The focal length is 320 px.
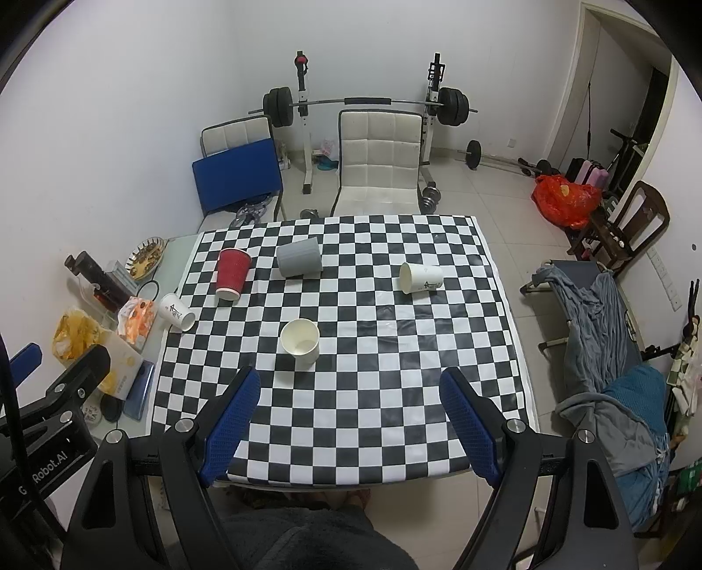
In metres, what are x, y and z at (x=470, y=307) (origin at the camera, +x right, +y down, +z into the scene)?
(0.294, 0.016, 0.704)

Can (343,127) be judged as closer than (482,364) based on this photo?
No

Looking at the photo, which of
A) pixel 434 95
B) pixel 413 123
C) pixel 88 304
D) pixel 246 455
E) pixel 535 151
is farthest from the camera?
pixel 535 151

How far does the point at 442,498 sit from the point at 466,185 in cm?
235.7

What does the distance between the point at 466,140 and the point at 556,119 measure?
1057 millimetres

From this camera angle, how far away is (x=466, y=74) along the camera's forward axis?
74.90 inches

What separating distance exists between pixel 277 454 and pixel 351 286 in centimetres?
42.0

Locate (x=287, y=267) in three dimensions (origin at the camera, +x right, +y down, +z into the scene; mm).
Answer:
(-148, -80, 723)

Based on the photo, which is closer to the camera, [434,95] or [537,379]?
[537,379]

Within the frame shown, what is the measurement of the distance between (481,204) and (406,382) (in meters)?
2.12

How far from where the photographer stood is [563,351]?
58.26 inches

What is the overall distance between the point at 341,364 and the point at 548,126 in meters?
3.18

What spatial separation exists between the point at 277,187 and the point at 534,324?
1.68m

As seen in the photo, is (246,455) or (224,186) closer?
(246,455)

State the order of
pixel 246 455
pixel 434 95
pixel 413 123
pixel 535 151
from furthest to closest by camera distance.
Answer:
pixel 535 151
pixel 434 95
pixel 413 123
pixel 246 455

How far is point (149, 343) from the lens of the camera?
67.4 centimetres

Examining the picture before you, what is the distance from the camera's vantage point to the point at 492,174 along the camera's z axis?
2.51m

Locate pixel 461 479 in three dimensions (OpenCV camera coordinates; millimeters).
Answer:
(516, 819, 1153)

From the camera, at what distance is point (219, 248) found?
82.6 centimetres

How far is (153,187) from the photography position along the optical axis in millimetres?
1038

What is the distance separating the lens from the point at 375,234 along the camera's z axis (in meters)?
0.83

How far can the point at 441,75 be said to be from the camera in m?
1.77

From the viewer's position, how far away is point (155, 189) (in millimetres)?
1054
